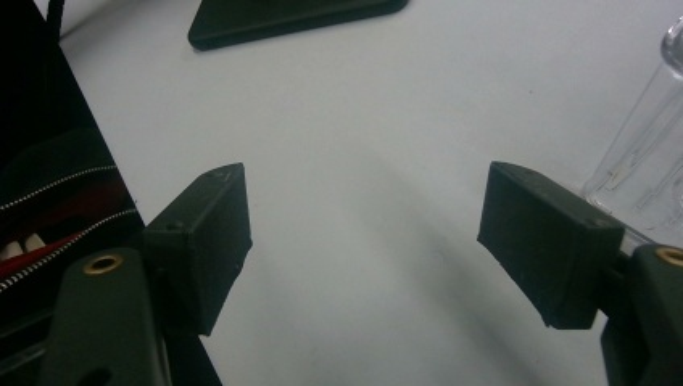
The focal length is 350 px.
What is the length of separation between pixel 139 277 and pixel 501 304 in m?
0.115

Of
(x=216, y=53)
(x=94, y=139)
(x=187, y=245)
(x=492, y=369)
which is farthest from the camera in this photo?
(x=94, y=139)

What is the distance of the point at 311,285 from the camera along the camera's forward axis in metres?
0.152

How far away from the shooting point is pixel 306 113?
19.8 centimetres

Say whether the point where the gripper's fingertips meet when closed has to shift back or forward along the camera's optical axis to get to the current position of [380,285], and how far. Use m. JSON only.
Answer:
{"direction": "forward", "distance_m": 0.030}

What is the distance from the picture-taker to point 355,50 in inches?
8.20

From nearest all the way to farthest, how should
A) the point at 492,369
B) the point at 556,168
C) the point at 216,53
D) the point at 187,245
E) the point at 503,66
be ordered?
the point at 187,245, the point at 492,369, the point at 556,168, the point at 503,66, the point at 216,53

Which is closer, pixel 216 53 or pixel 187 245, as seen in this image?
pixel 187 245

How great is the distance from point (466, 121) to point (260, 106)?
0.120 meters

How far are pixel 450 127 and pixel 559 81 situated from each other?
0.170ft

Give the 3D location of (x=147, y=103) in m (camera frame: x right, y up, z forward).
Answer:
(-0.140, 0.065, 0.253)

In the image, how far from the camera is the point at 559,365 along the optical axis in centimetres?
11.2

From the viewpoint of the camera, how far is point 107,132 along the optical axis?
0.253 m

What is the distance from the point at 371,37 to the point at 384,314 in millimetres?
158

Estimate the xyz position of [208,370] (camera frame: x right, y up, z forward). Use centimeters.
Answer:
(-5.7, -7.7, 15.1)

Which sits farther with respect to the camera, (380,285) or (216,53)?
(216,53)

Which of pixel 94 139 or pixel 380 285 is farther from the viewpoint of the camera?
pixel 94 139

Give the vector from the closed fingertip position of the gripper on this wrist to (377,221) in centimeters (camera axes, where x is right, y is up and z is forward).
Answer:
(0.7, -0.6, 4.3)

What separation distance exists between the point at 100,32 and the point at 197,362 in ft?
1.087

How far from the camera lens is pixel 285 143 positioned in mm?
193

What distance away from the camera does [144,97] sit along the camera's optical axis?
0.846ft

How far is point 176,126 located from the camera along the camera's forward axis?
23.0 centimetres

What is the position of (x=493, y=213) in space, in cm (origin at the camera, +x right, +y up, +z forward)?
(4.3, -0.6, 9.7)

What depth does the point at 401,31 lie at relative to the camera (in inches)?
8.00

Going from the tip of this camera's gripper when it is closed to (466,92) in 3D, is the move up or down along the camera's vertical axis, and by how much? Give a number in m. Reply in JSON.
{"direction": "up", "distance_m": 0.055}

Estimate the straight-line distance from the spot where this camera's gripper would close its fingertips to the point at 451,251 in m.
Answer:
0.047

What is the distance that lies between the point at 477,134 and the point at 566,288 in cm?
10.0
